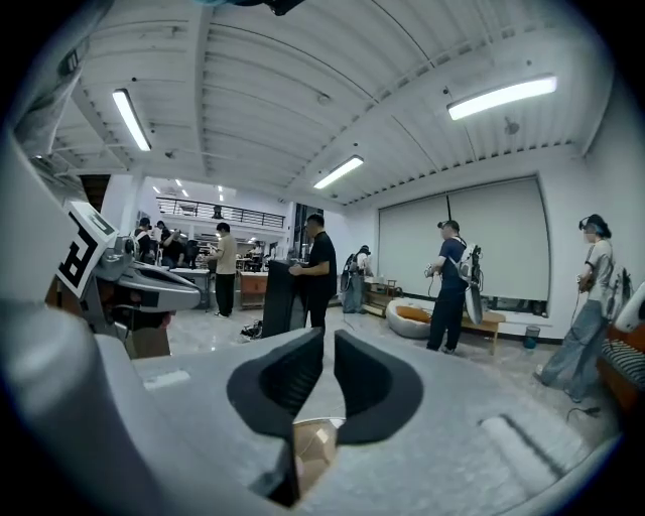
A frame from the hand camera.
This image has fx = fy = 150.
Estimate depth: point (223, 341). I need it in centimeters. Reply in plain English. The camera sees point (223, 341) at a depth of 156.6 cm.
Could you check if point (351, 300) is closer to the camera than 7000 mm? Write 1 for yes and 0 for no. 1
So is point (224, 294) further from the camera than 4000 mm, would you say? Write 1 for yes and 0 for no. 0
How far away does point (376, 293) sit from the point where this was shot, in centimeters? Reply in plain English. Measured from the camera, point (376, 293) is 351.0 cm away.
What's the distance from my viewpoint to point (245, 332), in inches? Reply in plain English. The estimated depth of point (245, 332) from the camera is 74.0 in.
